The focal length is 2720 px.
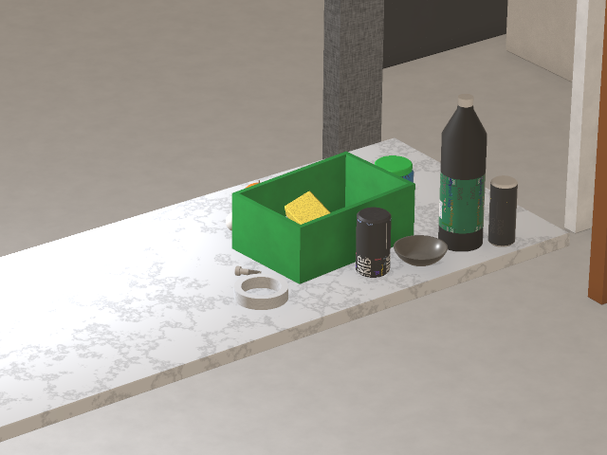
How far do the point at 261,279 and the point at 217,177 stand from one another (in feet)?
7.270

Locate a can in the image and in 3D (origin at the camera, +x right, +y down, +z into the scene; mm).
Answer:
(503, 210), at (388, -32, 5286)

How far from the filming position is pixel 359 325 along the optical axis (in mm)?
6601

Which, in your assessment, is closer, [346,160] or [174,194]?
[346,160]

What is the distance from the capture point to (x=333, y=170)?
5.414 metres

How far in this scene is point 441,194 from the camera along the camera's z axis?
5.282 metres

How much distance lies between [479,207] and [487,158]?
7.245ft

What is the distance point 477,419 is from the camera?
6.201 meters

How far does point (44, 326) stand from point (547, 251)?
1031 mm

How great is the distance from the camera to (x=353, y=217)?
5.214 m

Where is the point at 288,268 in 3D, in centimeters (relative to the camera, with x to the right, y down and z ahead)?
(-2.8, 7.9, 518.8)

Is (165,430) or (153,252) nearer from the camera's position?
(153,252)

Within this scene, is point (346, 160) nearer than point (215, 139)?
Yes

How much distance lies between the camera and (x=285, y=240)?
5.171 meters

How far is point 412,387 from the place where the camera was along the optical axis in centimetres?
633.2

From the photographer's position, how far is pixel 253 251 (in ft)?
17.252

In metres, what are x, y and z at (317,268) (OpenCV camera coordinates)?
(0.026, 0.079, 5.195)

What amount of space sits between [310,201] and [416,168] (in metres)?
0.461
